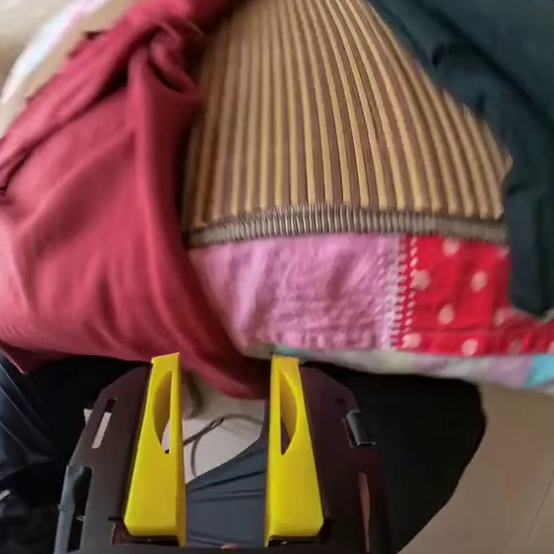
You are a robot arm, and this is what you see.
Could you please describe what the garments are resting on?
They are resting on striped fabric with a colourful patchwork border.
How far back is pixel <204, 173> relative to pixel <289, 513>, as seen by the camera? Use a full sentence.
The depth offset of pixel <204, 173> relative to pixel <289, 513> is 13.1 cm.
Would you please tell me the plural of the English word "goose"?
Geese
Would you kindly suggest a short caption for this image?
Gripper approaching clothes on patterned fabric
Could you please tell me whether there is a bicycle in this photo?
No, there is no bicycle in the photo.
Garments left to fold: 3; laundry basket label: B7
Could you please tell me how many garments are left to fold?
3 garments
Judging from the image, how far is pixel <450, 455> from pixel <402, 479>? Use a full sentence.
Pixel <450, 455> and pixel <402, 479> sit about 5.0 cm from each other.
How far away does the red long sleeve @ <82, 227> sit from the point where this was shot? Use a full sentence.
The depth at the red long sleeve @ <82, 227> is 21.1 cm.
